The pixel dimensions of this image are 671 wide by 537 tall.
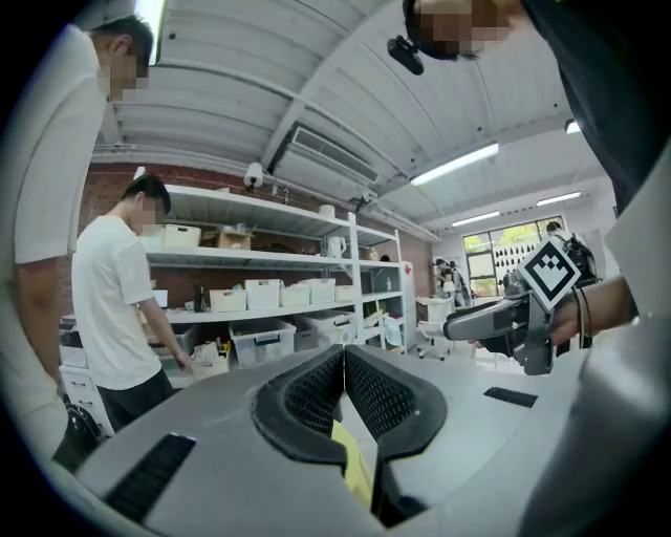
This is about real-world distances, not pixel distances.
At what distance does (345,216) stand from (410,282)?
5.132ft

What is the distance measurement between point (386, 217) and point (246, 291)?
9.218 feet

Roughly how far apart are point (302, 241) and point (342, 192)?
3.222 ft

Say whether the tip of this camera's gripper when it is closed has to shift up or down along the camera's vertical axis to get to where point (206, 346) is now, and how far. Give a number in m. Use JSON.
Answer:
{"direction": "down", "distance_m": 0.506}

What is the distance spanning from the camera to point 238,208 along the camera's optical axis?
3.758 feet

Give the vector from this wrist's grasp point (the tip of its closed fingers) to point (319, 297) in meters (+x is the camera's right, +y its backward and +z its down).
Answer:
(-0.201, -1.270, 0.217)

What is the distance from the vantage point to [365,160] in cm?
202.9

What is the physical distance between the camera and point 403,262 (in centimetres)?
245.7

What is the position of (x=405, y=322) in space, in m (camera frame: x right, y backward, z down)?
(0.952, -2.201, 0.831)

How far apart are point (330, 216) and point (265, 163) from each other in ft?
3.69

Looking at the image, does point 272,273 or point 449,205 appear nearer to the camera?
point 272,273

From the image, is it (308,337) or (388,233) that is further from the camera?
(388,233)

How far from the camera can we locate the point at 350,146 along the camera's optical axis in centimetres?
175.7

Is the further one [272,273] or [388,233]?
[388,233]

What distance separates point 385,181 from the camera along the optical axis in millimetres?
2533

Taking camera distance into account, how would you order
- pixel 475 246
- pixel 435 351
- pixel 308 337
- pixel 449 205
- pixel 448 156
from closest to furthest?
pixel 308 337 < pixel 448 156 < pixel 435 351 < pixel 449 205 < pixel 475 246

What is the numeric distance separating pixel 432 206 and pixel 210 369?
4.42 metres

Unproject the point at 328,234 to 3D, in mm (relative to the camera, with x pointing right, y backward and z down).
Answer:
(-165, -2068, -429)

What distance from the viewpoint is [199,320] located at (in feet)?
2.55

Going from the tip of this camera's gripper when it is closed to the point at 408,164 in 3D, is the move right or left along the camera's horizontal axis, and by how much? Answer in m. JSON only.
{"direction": "right", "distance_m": 1.005}

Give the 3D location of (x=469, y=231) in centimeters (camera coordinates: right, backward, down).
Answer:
(421.4, -434.5, -117.3)

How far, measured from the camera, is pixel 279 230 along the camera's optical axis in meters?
1.78

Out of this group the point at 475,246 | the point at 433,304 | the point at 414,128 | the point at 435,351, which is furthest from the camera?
the point at 475,246

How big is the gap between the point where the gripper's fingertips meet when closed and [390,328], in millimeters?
2011

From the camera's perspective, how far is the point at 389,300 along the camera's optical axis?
2.36 meters

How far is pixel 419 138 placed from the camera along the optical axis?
1.56 meters

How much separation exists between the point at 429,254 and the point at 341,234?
4.05m
